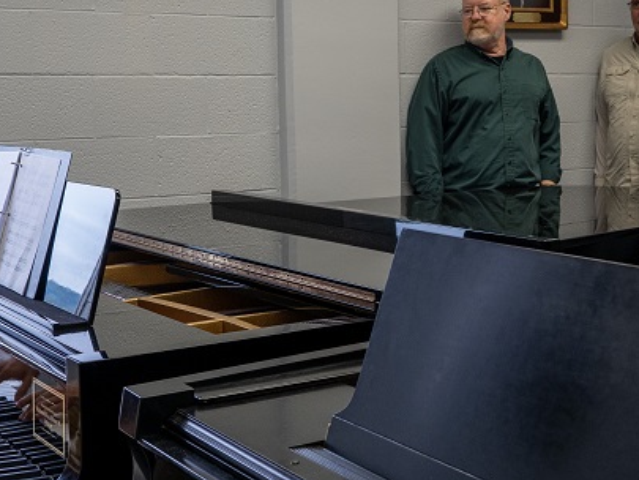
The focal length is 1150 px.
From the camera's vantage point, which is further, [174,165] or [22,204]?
[174,165]

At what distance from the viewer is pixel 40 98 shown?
3892 millimetres

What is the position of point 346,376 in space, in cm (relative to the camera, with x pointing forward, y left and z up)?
(162, -4, -19)

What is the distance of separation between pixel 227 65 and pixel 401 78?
2.54ft

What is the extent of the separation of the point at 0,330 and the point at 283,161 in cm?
249

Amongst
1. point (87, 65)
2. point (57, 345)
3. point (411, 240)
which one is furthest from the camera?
point (87, 65)

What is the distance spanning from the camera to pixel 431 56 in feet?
15.5

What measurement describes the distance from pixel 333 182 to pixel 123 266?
1.82 metres

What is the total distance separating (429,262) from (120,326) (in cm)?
73

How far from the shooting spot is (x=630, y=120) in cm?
498

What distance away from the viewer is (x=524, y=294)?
3.59 feet

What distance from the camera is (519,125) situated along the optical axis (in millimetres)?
4641

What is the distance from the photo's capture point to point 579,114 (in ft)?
16.9

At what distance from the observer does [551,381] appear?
3.39 ft

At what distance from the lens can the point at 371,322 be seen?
72.1 inches

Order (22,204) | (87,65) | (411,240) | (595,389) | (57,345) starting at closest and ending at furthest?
(595,389) < (411,240) < (57,345) < (22,204) < (87,65)

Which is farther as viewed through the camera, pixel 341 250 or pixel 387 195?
pixel 387 195

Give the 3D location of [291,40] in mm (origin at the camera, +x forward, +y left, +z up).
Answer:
(4313, 105, 743)

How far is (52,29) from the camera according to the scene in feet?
12.8

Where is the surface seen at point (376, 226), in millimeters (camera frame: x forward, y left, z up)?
(2583, -128, 30)

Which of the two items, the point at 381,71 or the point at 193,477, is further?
the point at 381,71

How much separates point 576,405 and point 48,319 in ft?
3.55

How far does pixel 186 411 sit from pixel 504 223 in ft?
3.66
